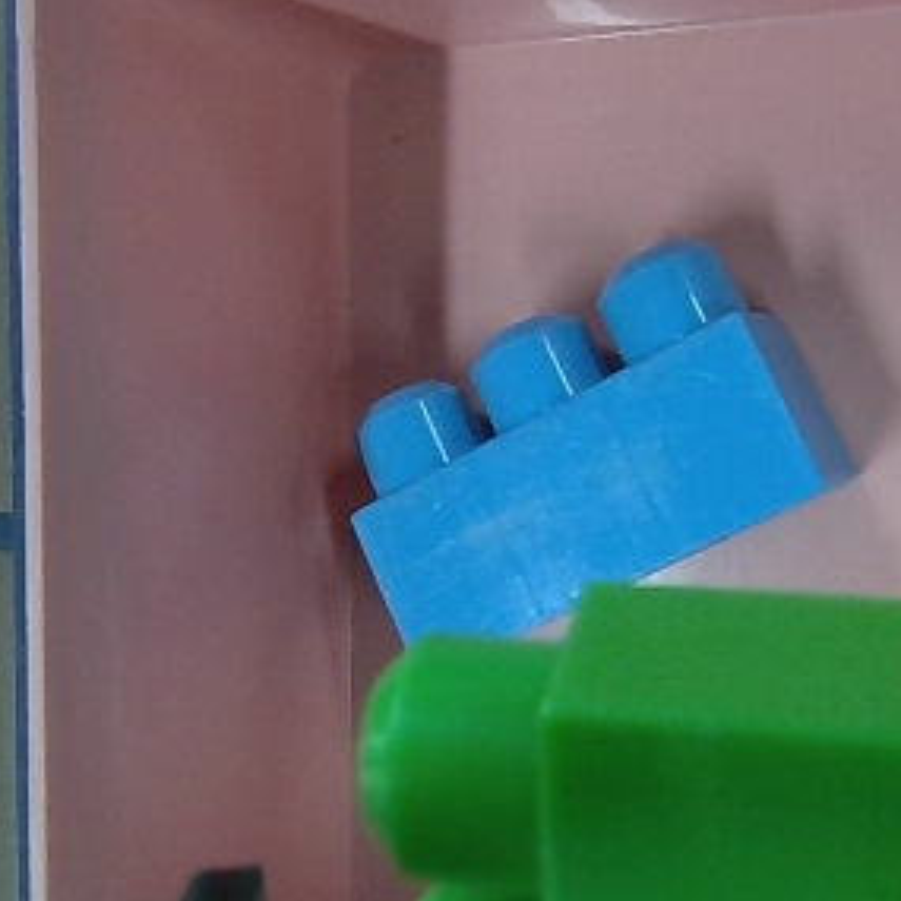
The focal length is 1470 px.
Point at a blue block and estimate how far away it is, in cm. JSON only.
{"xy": [611, 475], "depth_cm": 28.5}
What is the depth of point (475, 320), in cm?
33.4
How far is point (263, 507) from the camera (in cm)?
31.9
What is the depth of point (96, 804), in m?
0.273
